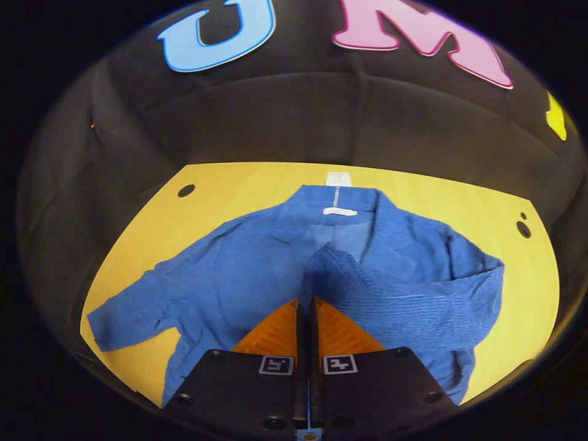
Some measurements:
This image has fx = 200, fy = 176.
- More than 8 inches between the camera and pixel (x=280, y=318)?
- no
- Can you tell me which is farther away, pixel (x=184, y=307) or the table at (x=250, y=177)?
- the table at (x=250, y=177)
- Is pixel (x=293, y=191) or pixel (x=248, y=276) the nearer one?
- pixel (x=248, y=276)
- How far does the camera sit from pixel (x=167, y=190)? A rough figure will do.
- 19 inches
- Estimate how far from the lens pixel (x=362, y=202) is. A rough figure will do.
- 13 inches
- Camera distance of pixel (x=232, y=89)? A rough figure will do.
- 13 inches
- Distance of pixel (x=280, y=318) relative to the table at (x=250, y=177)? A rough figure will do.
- 16 inches
